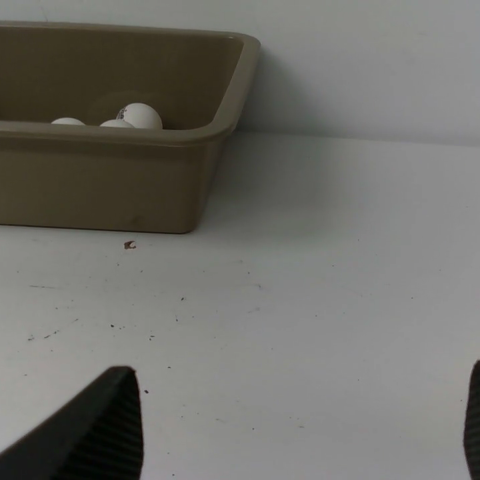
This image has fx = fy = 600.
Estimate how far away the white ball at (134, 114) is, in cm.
52.7
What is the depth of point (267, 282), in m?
0.399
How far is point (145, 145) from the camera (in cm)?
37.4
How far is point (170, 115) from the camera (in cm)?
56.9
